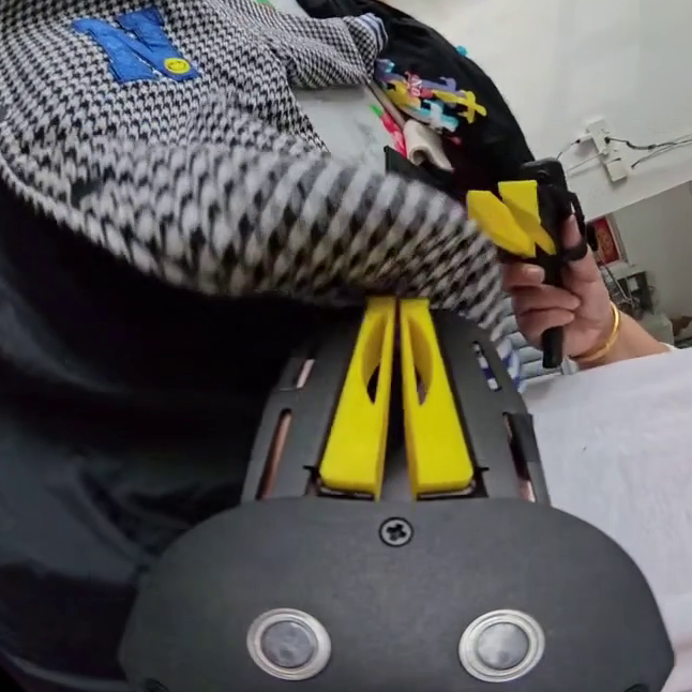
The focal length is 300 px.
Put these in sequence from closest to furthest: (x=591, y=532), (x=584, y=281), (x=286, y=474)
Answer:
1. (x=591, y=532)
2. (x=286, y=474)
3. (x=584, y=281)

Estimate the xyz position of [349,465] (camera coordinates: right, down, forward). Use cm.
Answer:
(0.0, 2.8, 7.0)

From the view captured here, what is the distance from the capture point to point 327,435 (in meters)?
0.077

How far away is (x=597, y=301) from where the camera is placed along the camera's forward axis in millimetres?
183

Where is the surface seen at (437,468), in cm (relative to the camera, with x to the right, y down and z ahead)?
(2.0, 2.9, 6.6)

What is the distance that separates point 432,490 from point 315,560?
0.030 metres

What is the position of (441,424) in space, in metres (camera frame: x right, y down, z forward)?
(0.024, 0.021, 0.075)

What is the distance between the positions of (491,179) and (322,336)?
0.711 m

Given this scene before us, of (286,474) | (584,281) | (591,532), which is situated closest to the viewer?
(591,532)

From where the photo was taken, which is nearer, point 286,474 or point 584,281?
point 286,474

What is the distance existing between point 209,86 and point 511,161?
0.654m

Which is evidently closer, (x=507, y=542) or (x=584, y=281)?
(x=507, y=542)

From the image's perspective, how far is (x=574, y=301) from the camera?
183 millimetres

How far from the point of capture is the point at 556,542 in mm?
42

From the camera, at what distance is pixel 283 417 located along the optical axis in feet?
0.272

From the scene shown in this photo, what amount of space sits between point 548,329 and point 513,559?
0.697ft

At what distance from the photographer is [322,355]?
96 millimetres

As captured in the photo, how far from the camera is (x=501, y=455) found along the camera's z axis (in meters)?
0.065

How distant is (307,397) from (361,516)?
0.123 feet

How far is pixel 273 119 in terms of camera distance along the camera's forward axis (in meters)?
0.214

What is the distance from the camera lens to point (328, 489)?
69mm

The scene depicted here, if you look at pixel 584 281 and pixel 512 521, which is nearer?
pixel 512 521
